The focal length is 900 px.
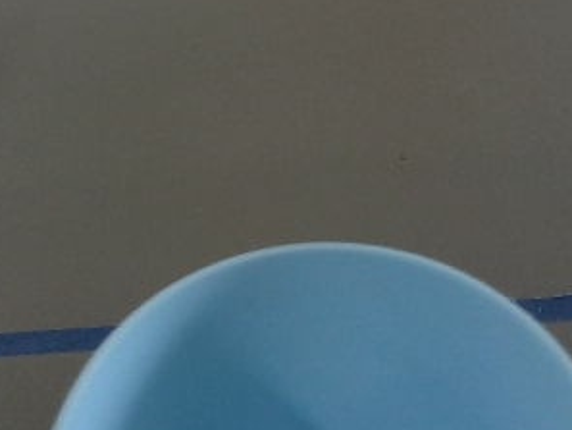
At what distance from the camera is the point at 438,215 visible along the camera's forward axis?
0.998 ft

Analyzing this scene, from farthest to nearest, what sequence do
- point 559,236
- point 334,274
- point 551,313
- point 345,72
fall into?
point 345,72, point 559,236, point 551,313, point 334,274

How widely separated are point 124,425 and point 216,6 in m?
0.323

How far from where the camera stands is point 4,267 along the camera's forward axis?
30.5 centimetres

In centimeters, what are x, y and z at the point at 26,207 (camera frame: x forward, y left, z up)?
(33.0, 9.6, 0.3)

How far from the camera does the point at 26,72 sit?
16.32 inches

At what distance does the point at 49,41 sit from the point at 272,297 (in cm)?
31.1

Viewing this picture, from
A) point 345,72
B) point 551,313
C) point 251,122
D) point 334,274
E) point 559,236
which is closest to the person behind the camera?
point 334,274

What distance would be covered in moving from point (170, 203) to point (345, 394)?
16.0 centimetres

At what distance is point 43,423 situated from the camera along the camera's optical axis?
25.1 centimetres

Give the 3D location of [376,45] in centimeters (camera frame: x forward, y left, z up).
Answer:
(40.2, -4.1, 7.7)

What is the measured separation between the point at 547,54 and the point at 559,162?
8.0 centimetres

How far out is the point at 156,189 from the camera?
1.083 feet

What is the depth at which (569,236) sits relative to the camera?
0.953 feet

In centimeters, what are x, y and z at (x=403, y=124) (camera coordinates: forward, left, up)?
(34.9, -4.6, 3.5)

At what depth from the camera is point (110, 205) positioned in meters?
0.325

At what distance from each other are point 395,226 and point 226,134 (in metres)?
0.089

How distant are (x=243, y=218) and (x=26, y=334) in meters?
0.082

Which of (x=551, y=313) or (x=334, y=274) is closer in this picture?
(x=334, y=274)

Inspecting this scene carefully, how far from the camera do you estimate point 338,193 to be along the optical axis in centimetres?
31.9

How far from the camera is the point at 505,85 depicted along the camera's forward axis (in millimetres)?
365

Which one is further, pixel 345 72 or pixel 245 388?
pixel 345 72

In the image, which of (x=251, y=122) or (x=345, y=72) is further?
(x=345, y=72)
